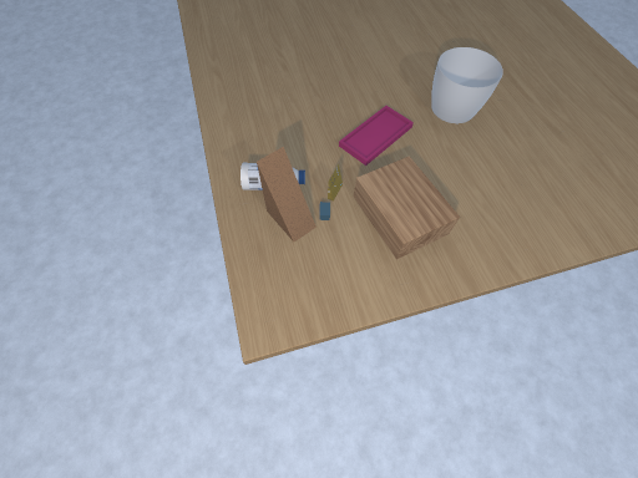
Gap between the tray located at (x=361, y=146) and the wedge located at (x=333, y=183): 7 cm
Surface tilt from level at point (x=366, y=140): 0 degrees
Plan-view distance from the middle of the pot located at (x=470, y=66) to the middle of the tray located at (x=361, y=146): 22 cm
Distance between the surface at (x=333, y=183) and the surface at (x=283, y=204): 13 cm
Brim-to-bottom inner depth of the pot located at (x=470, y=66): 11 cm
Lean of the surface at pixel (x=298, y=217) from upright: 32 degrees
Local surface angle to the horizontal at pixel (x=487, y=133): 0 degrees
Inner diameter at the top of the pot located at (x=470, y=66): 14 cm
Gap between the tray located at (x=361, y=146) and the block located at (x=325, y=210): 14 cm
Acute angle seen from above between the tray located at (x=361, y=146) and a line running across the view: 45 degrees
